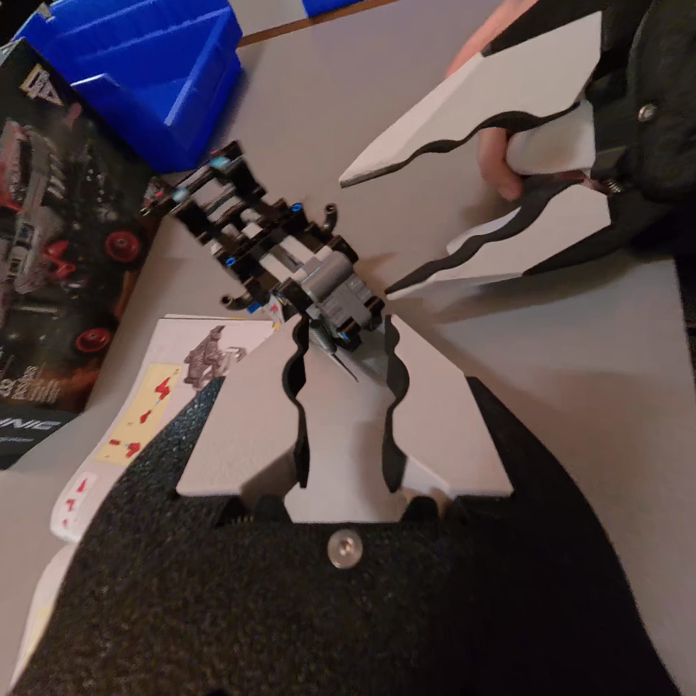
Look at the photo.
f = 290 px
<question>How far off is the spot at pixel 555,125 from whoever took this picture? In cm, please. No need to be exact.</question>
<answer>Close to 13 centimetres.</answer>
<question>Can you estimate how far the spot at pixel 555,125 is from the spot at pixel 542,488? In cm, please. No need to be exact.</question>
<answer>About 16 centimetres apart.</answer>
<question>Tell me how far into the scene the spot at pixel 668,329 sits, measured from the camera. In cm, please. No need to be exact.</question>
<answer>16 centimetres.</answer>
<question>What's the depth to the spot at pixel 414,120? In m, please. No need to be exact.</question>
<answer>Roughly 0.11 metres from the viewpoint.</answer>
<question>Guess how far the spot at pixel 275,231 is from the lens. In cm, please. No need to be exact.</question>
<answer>Roughly 16 centimetres from the viewpoint.</answer>
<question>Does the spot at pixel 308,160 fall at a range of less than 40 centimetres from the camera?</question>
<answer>Yes.</answer>
